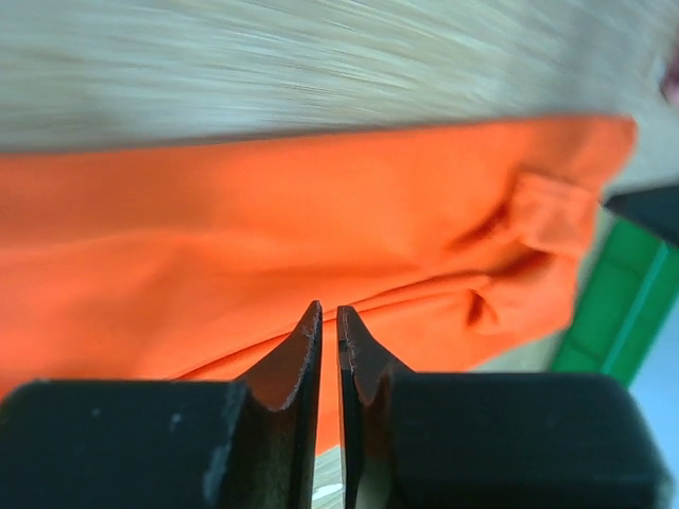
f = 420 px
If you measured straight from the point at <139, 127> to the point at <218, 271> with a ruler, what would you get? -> 2.7in
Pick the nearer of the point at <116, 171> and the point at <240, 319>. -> the point at <116, 171>
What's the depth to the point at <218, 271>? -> 7.4in
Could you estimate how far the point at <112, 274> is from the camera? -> 6.3in
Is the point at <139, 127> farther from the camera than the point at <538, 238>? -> no
